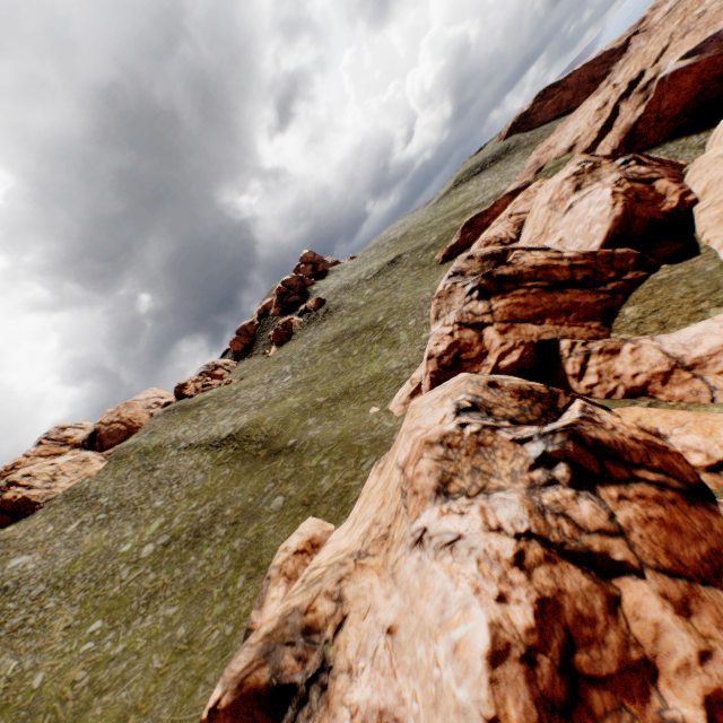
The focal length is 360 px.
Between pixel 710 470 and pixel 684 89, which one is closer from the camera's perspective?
pixel 710 470

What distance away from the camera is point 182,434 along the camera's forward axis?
1863 inches

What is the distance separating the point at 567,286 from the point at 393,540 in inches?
773

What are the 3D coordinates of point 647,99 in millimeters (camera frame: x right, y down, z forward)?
(29509, -26948, 37250)

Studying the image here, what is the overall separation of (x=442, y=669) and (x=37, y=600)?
1497 inches

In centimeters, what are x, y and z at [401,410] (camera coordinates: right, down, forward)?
(313, 383, 2820)

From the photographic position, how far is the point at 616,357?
1861 centimetres

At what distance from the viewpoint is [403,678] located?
10.8 metres

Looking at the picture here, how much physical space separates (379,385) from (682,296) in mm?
21823

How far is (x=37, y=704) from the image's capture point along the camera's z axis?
21453mm

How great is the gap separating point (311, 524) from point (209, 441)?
78.6ft

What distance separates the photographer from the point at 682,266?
2236cm

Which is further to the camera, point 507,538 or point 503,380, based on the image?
point 503,380

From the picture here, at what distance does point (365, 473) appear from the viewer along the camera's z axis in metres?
24.5

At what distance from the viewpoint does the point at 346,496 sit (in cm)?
2388

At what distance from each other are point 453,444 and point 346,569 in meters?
7.58

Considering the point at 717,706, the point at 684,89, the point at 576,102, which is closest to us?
the point at 717,706

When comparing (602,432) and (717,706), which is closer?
(717,706)

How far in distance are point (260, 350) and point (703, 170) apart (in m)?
63.8

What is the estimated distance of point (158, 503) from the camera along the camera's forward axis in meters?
36.2

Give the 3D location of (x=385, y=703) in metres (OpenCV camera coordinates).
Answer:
(0.73, 10.22, 10.81)

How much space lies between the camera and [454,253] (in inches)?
2019

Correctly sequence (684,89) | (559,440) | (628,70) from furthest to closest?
1. (628,70)
2. (684,89)
3. (559,440)
